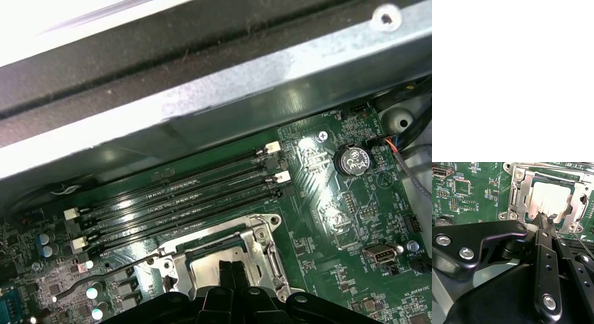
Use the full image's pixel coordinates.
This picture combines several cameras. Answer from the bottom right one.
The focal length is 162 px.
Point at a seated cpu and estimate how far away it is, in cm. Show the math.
Location: (549, 197)
Edge pixels: (527, 199), (567, 205)
Size in the image = √((567 − 527)² + (205 − 199)²) = 40 px
True size ≈ 4.3 cm
Depth = focal length × true size ÷ size in the image = 162 × 4.3 ÷ 40 = 17.4 cm
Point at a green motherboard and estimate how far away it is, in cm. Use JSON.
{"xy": [470, 197], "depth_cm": 17.6}
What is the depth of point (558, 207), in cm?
17.4
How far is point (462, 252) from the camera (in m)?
0.07
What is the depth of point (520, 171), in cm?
15.6
